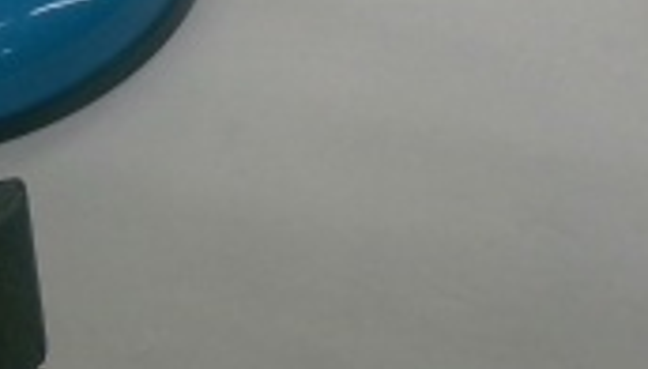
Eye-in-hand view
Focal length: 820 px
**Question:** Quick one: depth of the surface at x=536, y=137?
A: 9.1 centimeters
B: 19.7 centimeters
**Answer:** B

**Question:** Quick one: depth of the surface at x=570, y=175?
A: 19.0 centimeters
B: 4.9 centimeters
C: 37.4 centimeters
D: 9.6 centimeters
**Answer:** A

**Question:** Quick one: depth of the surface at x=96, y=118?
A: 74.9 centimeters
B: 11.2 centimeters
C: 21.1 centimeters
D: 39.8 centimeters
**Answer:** C

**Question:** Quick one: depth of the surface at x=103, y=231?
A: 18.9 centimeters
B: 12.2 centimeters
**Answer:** A

